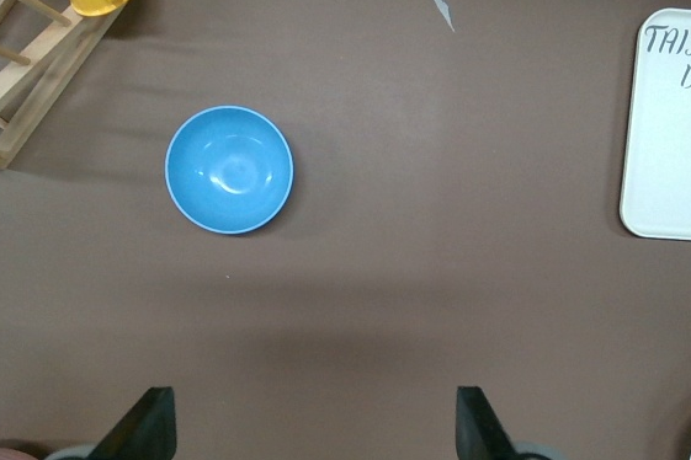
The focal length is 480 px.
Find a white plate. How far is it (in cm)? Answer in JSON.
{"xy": [681, 150], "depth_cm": 56.2}
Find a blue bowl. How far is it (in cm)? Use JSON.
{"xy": [229, 169], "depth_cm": 54.0}
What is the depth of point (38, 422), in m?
0.570
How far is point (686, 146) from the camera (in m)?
0.562
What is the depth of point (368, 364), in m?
0.573
